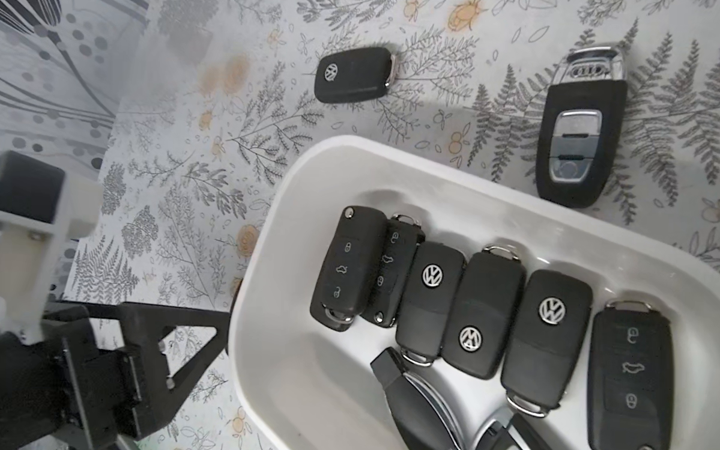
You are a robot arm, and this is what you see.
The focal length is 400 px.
### closer one? the spot at pixel (254, 336) / the spot at pixel (561, 192)
[A] the spot at pixel (561, 192) [B] the spot at pixel (254, 336)
[A]

### closer one? the spot at pixel (523, 250) / the spot at pixel (169, 155)
[A] the spot at pixel (169, 155) [B] the spot at pixel (523, 250)
[B]

### closer one? the spot at pixel (547, 185) / the spot at pixel (226, 158)
[A] the spot at pixel (226, 158) [B] the spot at pixel (547, 185)
[B]

### camera to the spot at pixel (142, 433) distance pls
[A] 0.155 m [B] 0.221 m
[B]

